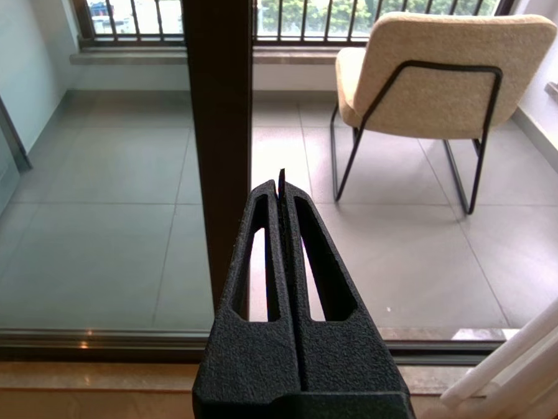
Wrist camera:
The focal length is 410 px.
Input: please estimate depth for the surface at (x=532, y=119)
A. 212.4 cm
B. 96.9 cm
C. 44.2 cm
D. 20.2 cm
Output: A. 212.4 cm
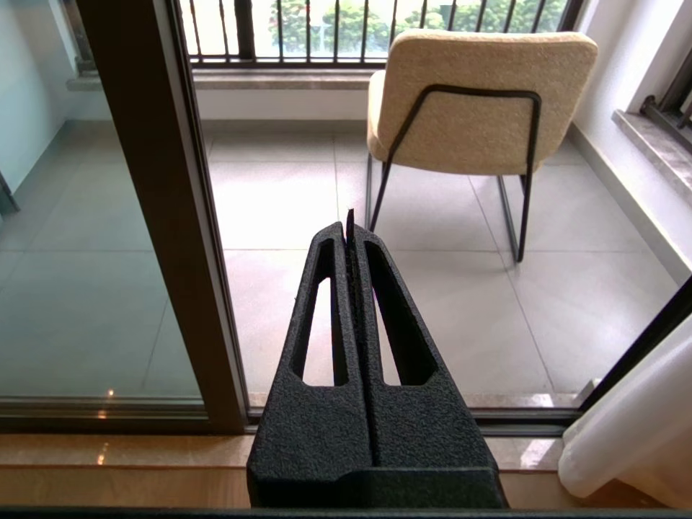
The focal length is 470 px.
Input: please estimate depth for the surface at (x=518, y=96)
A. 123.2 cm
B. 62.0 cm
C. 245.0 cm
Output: A. 123.2 cm
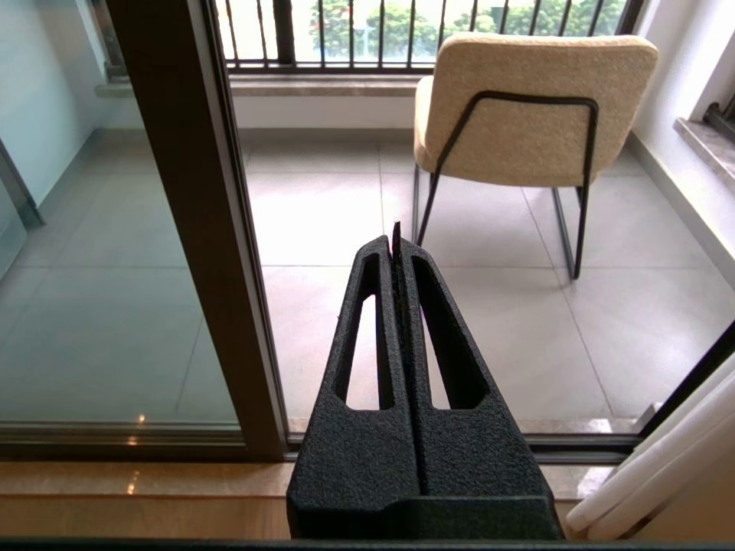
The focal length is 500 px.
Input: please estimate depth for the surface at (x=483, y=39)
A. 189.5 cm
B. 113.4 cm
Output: B. 113.4 cm
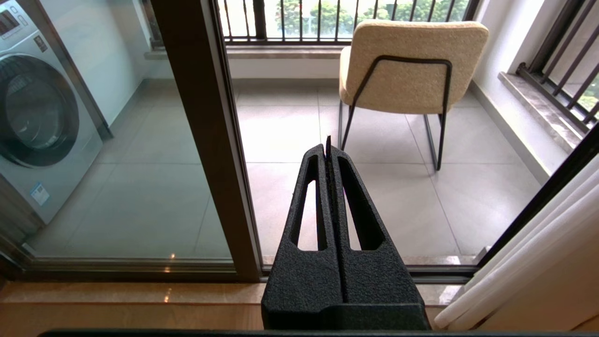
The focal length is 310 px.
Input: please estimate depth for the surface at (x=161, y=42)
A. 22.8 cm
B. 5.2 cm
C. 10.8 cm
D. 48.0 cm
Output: D. 48.0 cm
